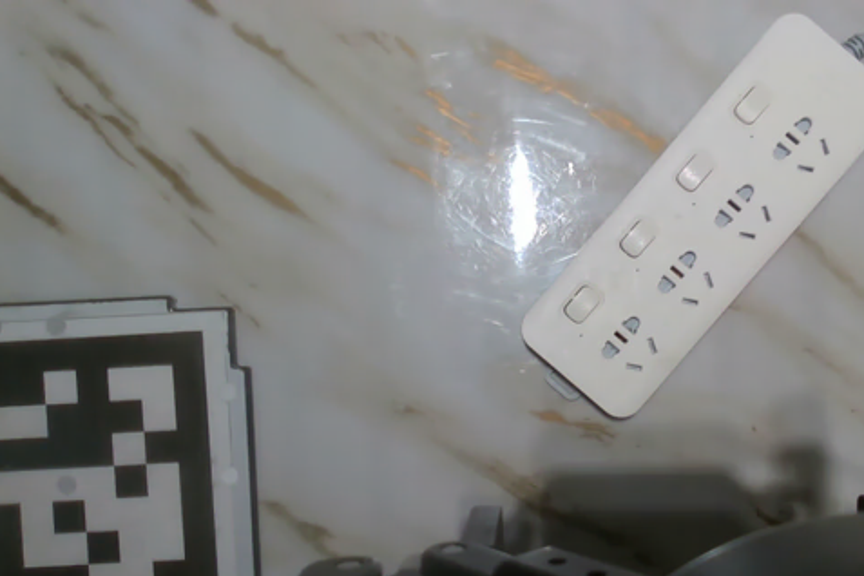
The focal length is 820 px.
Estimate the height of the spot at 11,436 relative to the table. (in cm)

0.0 centimeters

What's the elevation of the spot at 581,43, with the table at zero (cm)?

0.0 centimeters

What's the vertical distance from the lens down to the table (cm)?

42.6 centimeters

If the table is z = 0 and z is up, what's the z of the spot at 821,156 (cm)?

2.8 centimeters

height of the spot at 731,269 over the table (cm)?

2.8 centimeters

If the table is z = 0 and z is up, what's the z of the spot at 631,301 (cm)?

2.9 centimeters

